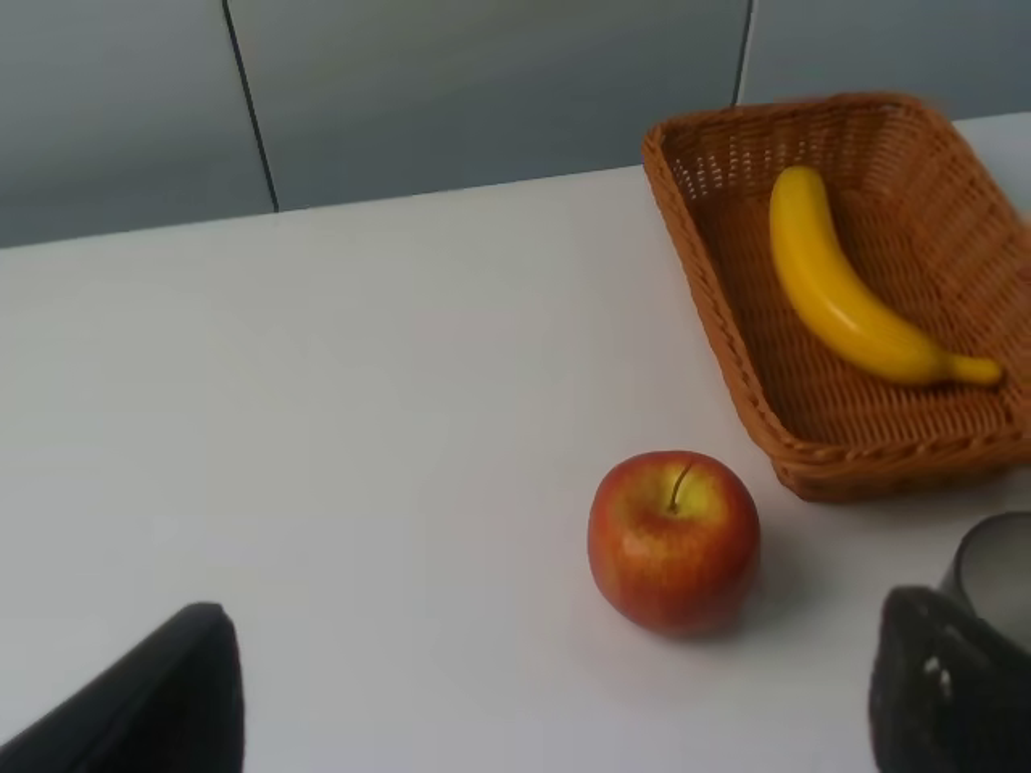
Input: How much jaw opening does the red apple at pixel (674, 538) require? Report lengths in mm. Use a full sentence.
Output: The estimated width of the red apple at pixel (674, 538) is 74 millimeters.
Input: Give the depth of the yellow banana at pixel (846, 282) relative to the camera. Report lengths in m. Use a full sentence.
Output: The yellow banana at pixel (846, 282) has a depth from the camera of 0.549 meters.
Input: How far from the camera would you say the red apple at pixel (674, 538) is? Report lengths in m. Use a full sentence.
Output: The red apple at pixel (674, 538) is at a depth of 0.418 meters.
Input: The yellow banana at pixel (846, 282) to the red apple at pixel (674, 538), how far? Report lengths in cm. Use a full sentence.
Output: Going straight from the yellow banana at pixel (846, 282) to the red apple at pixel (674, 538) covers 21.4 centimeters.
